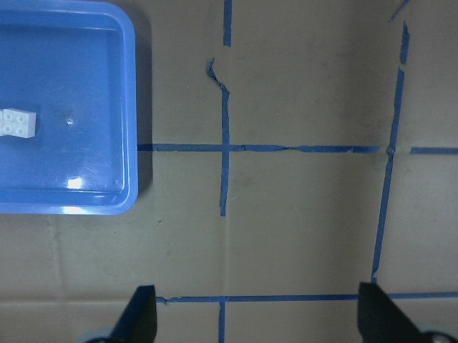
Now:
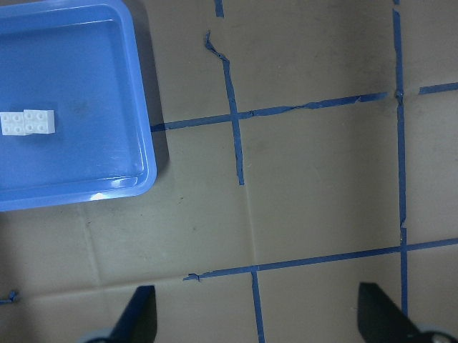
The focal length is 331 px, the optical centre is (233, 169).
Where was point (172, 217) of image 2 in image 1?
[146, 239]
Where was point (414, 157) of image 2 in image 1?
[395, 212]
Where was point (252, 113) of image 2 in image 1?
[244, 148]
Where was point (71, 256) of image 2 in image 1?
[35, 264]
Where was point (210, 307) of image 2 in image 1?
[172, 332]
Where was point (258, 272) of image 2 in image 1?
[227, 303]
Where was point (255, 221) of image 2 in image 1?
[231, 253]
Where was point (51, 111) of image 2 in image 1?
[34, 115]
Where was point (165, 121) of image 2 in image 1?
[154, 141]
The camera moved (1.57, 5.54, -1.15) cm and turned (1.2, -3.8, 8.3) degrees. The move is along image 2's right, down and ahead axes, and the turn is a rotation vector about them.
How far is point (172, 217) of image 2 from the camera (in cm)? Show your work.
Same point in image 1: (146, 239)
Lens distortion: small
Without the rotation = (146, 239) rotated by (-1.2, 3.8, -8.3) degrees = (180, 255)
Shift in y = 255 - 217 = 38 px
Pixels from centre = 255 - 169 = 86 px
Depth = (focal length * move down - pixels from centre * move ahead) / shift = (331 * 5.54 - 86 * (-1.15)) / 38 = (1833.74 - (-98.9)) / 38 = 1932.64 / 38 = 50.9 cm
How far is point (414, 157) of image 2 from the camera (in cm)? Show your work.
Same point in image 1: (395, 212)
Lens distortion: small
Without the rotation = (395, 212) rotated by (-1.2, 3.8, -8.3) degrees = (429, 194)
Shift in y = 194 - 157 = 37 px
Pixels from centre = 194 - 169 = 25 px
Depth = (focal length * move down - pixels from centre * move ahead) / shift = (331 * 5.54 - 25 * (-1.15)) / 37 = (1833.74 - (-28.75)) / 37 = 1862.49 / 37 = 50.3 cm
